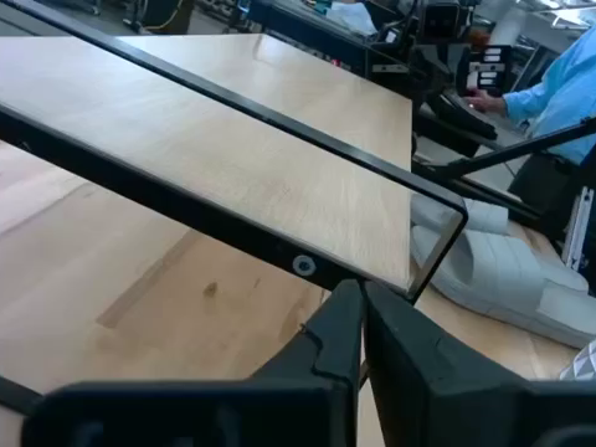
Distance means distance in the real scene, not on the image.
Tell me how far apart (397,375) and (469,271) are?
0.389 m

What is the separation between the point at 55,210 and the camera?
1.151ft

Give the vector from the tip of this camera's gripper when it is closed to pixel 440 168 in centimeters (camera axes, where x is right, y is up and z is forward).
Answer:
(27.0, 13.2, 68.8)

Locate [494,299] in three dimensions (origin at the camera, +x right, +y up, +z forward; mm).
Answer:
(209, -81, 412)

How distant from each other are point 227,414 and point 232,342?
0.257 meters

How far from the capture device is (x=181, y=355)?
0.854 feet

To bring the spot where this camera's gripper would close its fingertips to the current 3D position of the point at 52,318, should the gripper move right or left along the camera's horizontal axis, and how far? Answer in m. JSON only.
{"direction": "left", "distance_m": 0.170}

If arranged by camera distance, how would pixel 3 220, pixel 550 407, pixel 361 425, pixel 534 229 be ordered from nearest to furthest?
pixel 550 407, pixel 361 425, pixel 3 220, pixel 534 229

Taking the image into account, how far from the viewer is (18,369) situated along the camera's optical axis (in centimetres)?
22.7

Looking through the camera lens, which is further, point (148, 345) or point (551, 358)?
point (551, 358)

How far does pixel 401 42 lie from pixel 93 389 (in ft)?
1.860

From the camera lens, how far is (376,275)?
0.125 meters

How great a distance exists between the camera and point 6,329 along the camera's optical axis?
0.798 ft

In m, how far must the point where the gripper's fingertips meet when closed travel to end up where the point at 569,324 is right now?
0.424

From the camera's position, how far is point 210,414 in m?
0.035

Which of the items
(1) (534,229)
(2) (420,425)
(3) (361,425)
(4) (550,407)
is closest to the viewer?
(4) (550,407)

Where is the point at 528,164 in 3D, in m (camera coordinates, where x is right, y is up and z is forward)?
(0.455, 0.117, 0.763)

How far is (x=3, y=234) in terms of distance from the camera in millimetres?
314

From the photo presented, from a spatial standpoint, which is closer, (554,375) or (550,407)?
(550,407)

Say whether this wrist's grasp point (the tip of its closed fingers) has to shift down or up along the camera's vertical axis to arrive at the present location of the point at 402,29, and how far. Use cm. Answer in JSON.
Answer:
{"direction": "up", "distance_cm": 27.5}

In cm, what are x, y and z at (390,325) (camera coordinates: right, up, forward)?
(1.8, -2.0, 7.6)

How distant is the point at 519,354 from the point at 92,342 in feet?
1.258

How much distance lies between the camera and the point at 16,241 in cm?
31.2

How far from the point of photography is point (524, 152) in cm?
72.7

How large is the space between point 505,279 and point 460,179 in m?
0.425

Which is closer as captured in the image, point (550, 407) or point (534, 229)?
point (550, 407)

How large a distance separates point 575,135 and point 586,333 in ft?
1.353
